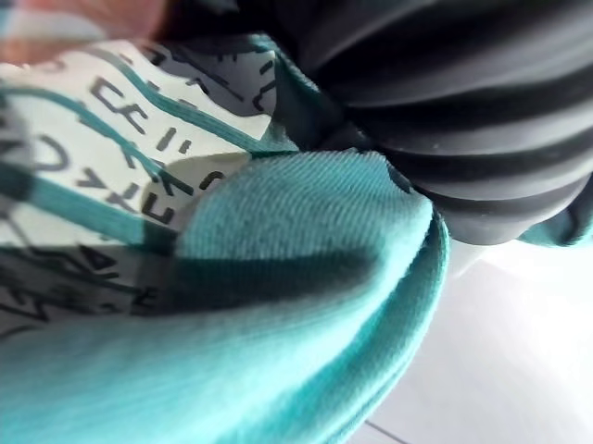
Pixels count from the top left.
Distance of the surface at (272, 239) from the lens? No need to be exact.
Answer:
2 in.
I need to know if the surface at (105, 136) is closer than 5 in to the camera.
[a] No
[b] Yes
Answer:
b
Less than 1 in from the camera: is that where the surface at (330, 183) is?
[a] No
[b] Yes
Answer:
a
